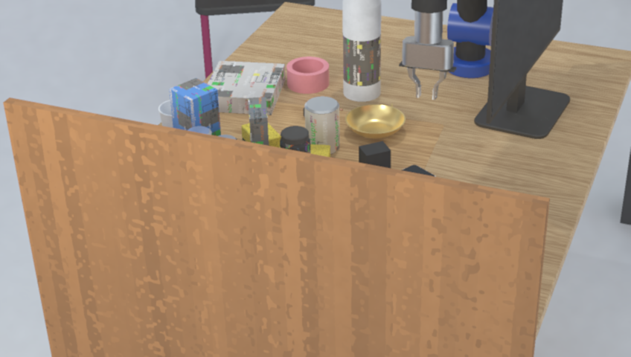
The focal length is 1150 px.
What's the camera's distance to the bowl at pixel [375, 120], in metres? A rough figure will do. 2.6
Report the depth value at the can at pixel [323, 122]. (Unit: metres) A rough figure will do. 2.4
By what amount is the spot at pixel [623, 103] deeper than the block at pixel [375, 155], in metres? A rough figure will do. 2.1
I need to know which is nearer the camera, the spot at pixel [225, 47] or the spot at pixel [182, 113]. spot at pixel [182, 113]
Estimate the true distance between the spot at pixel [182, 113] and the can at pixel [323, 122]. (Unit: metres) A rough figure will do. 0.3
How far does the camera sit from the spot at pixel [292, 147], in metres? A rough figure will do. 2.3
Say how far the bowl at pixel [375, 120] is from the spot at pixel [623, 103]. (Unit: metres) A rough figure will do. 2.1
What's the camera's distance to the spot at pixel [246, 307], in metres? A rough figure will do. 2.1
